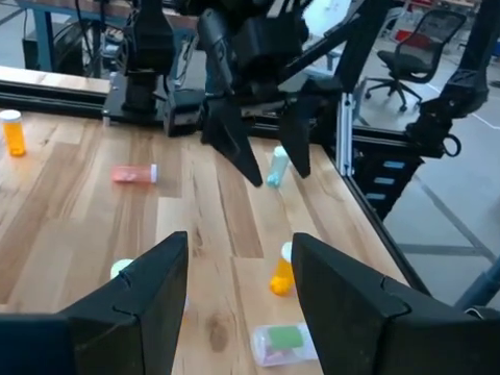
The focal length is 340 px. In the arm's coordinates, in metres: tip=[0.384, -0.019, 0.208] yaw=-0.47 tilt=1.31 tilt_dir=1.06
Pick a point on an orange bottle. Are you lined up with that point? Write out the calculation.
Orange bottle: pixel (282, 272)
Going straight down, the gripper lands: below the picture
Error right in the picture ≈ 0.095 m
Error up in the picture ≈ 0.171 m
Picture right, in the arm's axes = (cos(yaw), sin(yaw)) = (cos(-0.47), sin(-0.47)) = (0.892, -0.453)
Picture up, in the arm's axes = (-sin(yaw), cos(yaw)) = (0.453, 0.892)
Move = error right × picture right + error up × picture up = 0.095 × (0.892, -0.453) + 0.171 × (0.453, 0.892) = (0.162, 0.109) m
New position = tip + move = (0.384, -0.019) + (0.162, 0.109) = (0.546, 0.090) m
Length of the move = √(0.162² + 0.109²) = 0.195 m
Lined up (within 0.02 m)? 0.195 ≥ 0.02, so no
